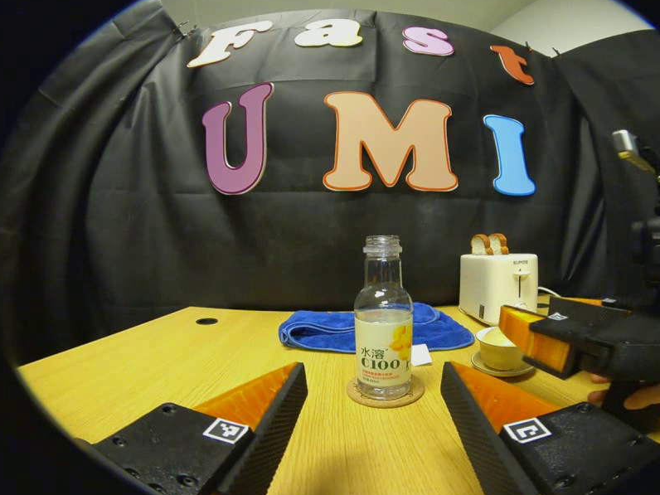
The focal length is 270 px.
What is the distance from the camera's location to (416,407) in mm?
233

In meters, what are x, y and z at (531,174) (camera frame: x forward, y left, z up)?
(0.625, -0.617, 0.270)

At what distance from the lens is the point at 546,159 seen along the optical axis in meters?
0.615

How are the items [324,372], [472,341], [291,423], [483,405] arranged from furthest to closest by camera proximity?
[472,341], [324,372], [291,423], [483,405]

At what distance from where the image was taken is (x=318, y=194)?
64.5 centimetres

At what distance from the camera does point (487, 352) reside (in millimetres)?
264

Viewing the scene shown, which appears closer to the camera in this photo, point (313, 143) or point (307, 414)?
point (307, 414)

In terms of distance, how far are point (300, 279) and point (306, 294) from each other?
4.8 centimetres

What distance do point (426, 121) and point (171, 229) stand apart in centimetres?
79.7

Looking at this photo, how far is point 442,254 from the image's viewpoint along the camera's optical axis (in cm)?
64.0

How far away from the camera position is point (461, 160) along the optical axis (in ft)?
2.058

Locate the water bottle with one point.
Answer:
(384,330)

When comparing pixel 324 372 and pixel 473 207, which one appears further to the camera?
pixel 473 207

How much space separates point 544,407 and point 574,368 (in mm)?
85

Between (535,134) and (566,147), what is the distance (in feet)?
0.538

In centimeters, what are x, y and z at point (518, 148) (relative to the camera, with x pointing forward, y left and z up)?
(61.6, -56.9, 36.0)

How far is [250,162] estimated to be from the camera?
1.887ft

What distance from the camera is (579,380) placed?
0.175 meters
